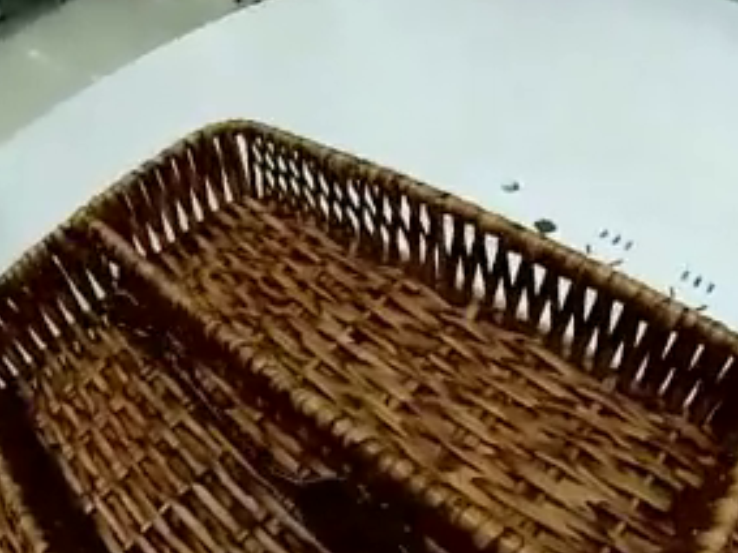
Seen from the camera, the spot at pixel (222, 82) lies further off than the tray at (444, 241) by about 9 inches.
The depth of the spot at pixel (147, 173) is 9 inches.
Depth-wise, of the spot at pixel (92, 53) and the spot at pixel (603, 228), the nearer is the spot at pixel (603, 228).
